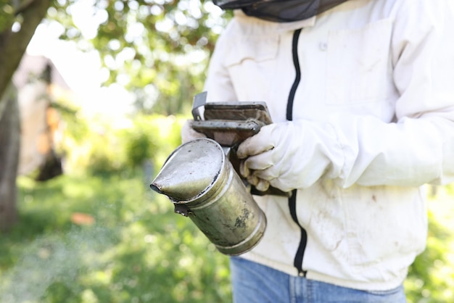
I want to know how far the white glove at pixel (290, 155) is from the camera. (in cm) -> That's 117 centimetres.
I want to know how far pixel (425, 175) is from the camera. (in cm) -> That's 116 centimetres.
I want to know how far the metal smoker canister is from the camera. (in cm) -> That's 111 centimetres.
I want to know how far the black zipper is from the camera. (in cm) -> That's 128 centimetres.
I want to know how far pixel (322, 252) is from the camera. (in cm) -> That's 127 centimetres.
